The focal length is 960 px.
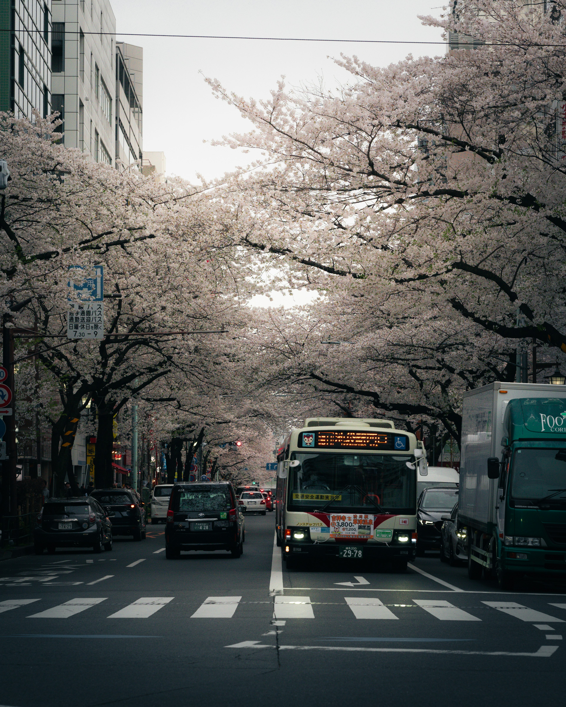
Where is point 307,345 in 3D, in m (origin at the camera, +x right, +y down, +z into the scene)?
(0.94, -0.32, 36.38)

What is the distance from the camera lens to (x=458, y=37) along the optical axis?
95.9 ft

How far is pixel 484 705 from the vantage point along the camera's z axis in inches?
251

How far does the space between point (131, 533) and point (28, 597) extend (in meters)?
18.8

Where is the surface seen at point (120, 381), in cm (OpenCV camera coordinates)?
(-590, 100, 3475)

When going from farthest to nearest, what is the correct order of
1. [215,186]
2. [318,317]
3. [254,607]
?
[318,317] → [215,186] → [254,607]

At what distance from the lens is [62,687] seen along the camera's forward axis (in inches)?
273

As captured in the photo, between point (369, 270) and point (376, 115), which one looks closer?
point (376, 115)

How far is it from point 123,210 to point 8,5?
76.8 feet

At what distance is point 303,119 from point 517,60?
450 cm

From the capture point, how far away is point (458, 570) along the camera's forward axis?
1958 centimetres

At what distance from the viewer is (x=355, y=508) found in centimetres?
1770

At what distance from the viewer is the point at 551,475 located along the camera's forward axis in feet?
47.8

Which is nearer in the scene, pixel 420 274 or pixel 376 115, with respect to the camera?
pixel 376 115

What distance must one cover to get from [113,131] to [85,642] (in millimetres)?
74341

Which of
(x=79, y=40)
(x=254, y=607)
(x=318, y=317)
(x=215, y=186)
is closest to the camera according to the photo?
(x=254, y=607)

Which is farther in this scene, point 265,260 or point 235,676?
point 265,260

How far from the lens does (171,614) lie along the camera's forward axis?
11273mm

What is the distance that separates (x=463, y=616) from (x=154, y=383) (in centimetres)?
3055

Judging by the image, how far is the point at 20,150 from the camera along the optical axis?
25.6 m

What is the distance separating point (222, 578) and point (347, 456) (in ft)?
11.0

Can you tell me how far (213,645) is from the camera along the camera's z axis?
8.82 meters

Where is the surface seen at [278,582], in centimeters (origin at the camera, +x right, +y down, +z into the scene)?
(-7, 374, 1566)
